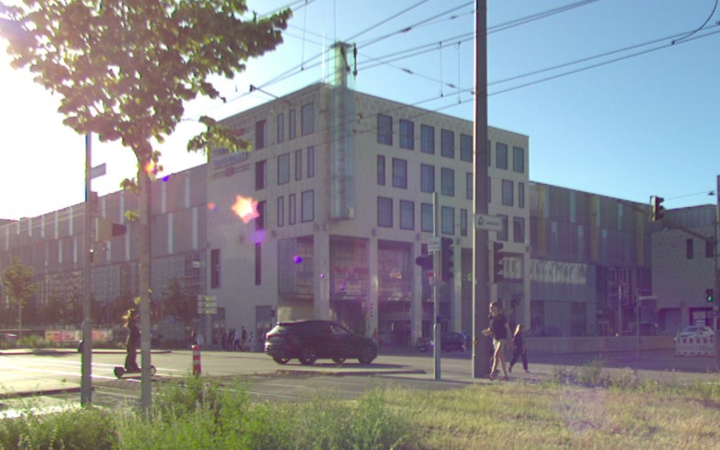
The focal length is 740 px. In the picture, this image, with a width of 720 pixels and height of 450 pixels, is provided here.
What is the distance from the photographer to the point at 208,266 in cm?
7216

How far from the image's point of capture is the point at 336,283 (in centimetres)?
6456

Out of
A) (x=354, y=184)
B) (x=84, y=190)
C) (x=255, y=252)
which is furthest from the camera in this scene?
(x=255, y=252)

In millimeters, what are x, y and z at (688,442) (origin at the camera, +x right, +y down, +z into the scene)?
(3520, 2255, 7663)

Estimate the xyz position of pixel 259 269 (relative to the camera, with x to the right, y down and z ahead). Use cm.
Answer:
(-895, 390, 6664)

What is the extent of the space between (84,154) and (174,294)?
58559 mm

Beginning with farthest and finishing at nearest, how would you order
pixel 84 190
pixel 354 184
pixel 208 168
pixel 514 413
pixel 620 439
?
pixel 208 168 → pixel 354 184 → pixel 84 190 → pixel 514 413 → pixel 620 439

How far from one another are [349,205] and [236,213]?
12626 millimetres

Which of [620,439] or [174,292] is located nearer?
[620,439]

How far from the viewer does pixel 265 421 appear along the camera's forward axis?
8.98m

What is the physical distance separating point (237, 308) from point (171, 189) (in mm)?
17873

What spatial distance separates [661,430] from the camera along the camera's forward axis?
8460 mm

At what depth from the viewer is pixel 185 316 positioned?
69.9 m

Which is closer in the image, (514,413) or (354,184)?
(514,413)

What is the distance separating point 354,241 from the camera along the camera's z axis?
206 ft

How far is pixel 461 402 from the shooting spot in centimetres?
1188

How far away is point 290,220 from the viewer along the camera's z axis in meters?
63.2

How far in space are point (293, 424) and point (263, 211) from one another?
2288 inches

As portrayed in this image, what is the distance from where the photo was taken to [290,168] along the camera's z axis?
63675 mm

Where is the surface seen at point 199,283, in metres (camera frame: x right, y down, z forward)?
(-15.84, 5.63, 73.65)

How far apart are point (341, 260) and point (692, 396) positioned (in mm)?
52811

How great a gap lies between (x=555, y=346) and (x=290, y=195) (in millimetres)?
27286

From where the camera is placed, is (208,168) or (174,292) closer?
(174,292)
